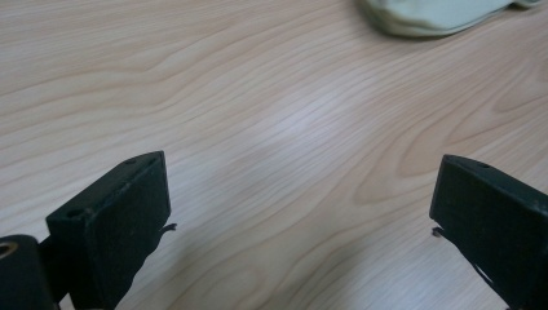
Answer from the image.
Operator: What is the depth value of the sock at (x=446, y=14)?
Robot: 210 mm
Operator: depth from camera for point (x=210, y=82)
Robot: 151 mm
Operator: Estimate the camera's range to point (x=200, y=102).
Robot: 143 mm
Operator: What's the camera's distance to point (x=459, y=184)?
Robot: 80 mm
